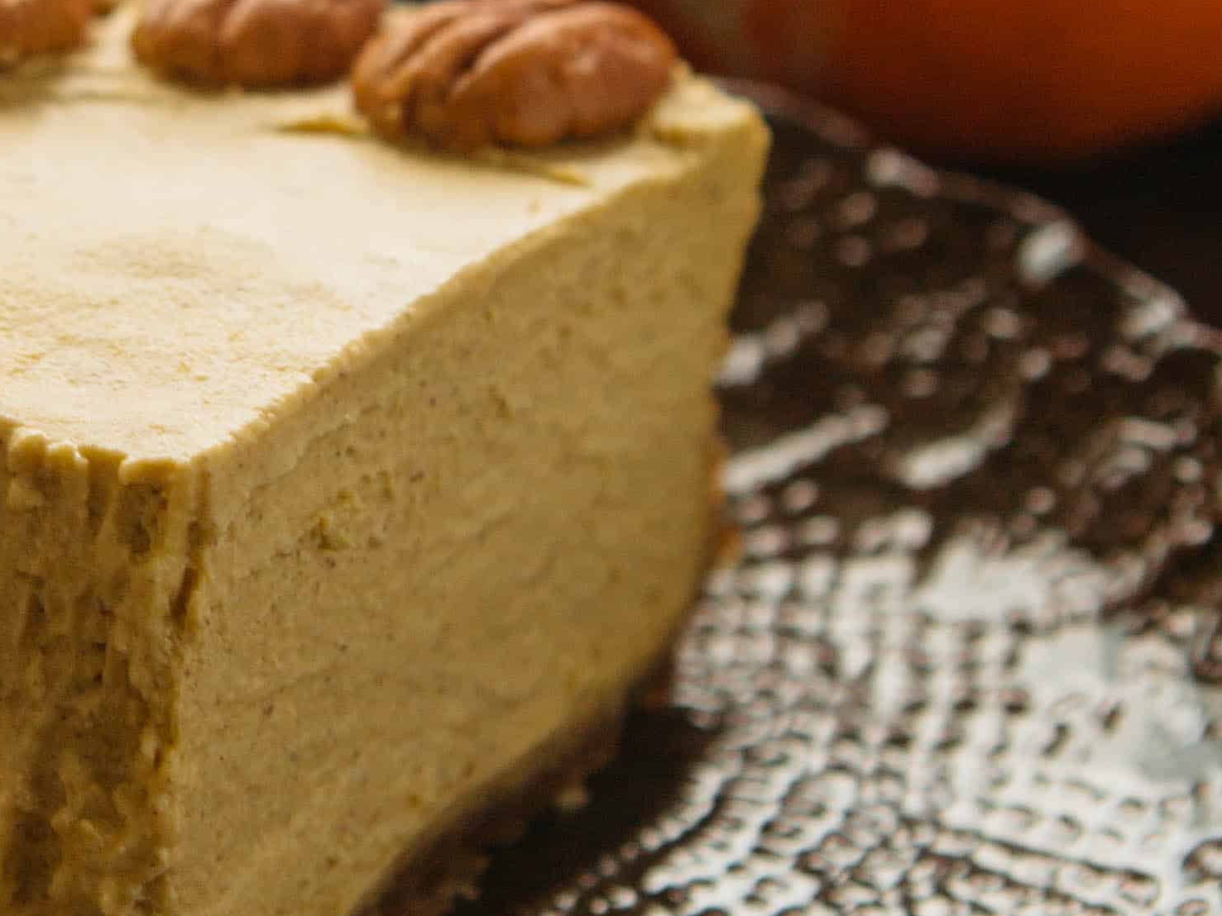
The slice of cheesecake at pixel (213, 532) has a depth from the camera of 0.369 m.
The z-distance from the camera to the pecan half at pixel (512, 69) is 0.403 m.
